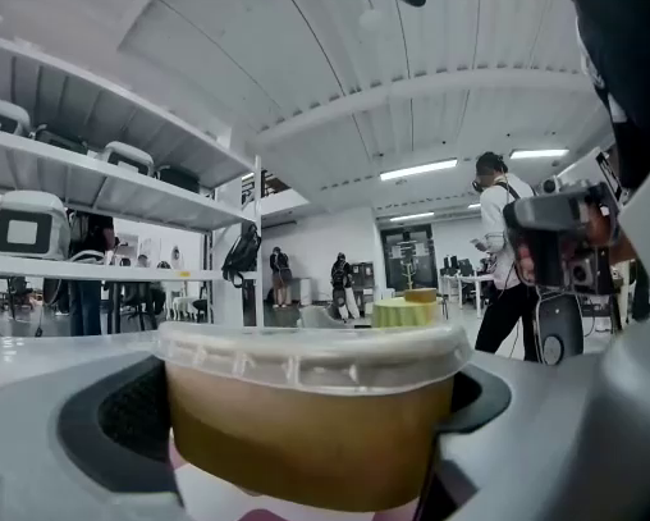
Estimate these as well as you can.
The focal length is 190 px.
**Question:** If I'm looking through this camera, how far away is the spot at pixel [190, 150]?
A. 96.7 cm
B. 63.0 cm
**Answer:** A. 96.7 cm

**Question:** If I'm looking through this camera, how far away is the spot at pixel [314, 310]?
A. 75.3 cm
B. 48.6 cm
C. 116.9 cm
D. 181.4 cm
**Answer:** C. 116.9 cm

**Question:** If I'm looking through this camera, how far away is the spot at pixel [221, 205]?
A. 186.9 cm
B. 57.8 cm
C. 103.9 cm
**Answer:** C. 103.9 cm

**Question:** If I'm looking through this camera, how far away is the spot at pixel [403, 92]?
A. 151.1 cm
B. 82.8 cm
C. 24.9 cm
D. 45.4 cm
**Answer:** A. 151.1 cm

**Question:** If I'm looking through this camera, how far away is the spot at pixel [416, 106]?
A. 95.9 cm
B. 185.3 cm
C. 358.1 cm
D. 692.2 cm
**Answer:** B. 185.3 cm

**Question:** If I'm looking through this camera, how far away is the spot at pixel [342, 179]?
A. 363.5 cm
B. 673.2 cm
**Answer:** A. 363.5 cm

